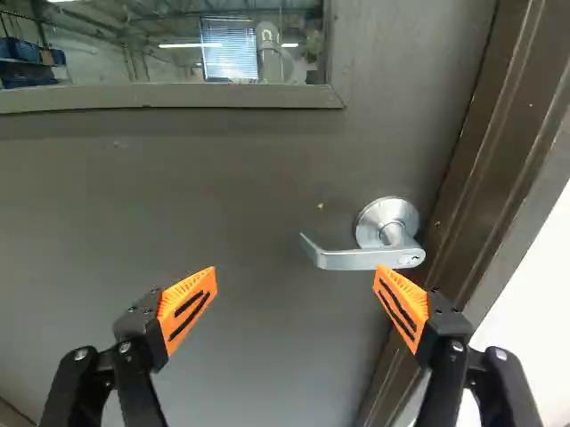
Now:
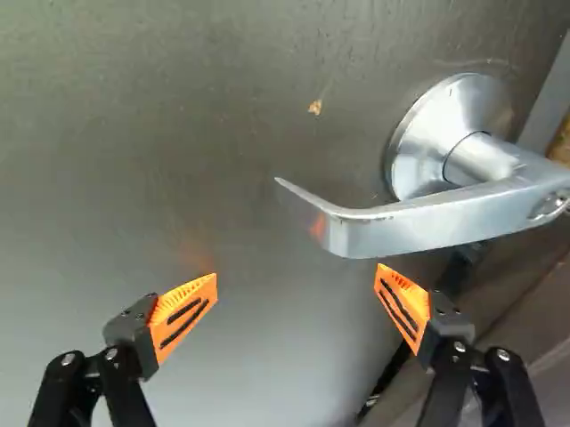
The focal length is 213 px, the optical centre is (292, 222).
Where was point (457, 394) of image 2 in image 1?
on the gripper
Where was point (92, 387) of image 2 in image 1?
on the gripper
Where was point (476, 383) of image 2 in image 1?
on the gripper
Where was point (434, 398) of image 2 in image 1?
on the gripper
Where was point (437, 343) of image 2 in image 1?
on the gripper
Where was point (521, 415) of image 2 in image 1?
on the gripper
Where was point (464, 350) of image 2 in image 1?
on the gripper
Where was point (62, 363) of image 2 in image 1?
on the gripper
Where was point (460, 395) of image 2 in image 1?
on the gripper
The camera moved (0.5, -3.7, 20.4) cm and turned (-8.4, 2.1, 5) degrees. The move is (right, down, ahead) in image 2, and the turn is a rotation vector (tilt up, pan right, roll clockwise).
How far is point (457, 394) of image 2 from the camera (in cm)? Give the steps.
Match in image 1: it moves with the camera, so can't triangulate
Depth ≈ 8.3 cm
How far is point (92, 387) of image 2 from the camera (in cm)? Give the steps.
Match in image 1: it moves with the camera, so can't triangulate
Depth ≈ 9.5 cm
